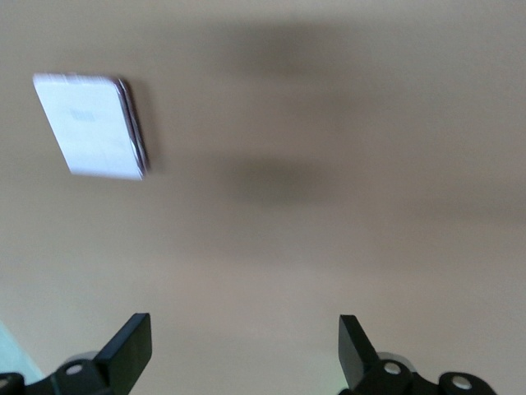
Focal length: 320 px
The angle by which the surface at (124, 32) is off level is 0 degrees.
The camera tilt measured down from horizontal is 56 degrees.
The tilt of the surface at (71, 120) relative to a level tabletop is 1 degree.
